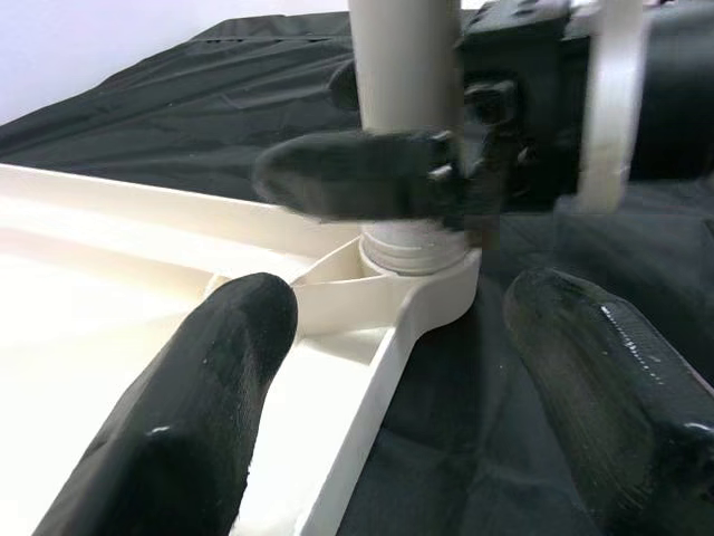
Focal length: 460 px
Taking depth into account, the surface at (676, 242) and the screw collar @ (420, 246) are 13.1 centimetres apart.
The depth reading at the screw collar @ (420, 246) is 16.6 centimetres.
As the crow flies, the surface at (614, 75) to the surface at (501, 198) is 3.8 centimetres.
